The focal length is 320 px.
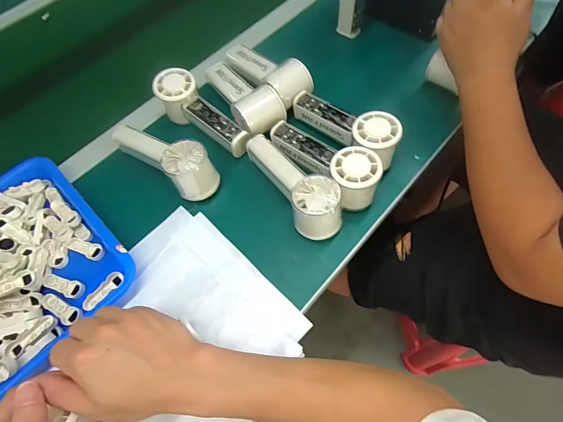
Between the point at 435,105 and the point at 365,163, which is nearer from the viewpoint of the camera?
the point at 365,163

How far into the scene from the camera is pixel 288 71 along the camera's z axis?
442 millimetres

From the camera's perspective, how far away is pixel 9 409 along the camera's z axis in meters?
0.24

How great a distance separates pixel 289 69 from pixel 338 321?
80.5cm

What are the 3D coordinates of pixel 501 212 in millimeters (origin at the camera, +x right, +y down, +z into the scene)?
(229, 1, 333)

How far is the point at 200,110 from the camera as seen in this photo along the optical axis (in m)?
0.43

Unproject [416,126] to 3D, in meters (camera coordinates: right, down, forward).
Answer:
(0.194, -0.122, 0.459)

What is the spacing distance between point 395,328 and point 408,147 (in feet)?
2.40

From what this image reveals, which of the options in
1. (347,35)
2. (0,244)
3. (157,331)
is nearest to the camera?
(157,331)

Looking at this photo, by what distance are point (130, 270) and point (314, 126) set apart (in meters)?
0.30

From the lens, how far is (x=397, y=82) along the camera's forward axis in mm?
506

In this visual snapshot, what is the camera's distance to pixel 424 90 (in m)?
0.48

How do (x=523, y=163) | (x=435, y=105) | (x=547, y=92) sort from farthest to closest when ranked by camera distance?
(x=547, y=92) → (x=435, y=105) → (x=523, y=163)

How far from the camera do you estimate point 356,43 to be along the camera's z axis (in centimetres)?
54.6

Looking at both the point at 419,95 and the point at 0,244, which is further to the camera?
the point at 419,95

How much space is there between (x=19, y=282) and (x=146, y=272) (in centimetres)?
13.7

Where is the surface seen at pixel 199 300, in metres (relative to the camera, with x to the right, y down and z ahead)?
(-0.092, 0.101, 0.358)

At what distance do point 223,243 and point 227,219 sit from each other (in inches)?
1.37

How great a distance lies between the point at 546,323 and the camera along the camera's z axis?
44.3cm

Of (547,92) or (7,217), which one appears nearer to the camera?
(7,217)

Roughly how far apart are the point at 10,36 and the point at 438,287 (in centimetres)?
89.8

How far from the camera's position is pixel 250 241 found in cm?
39.3

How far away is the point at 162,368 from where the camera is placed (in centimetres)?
25.2
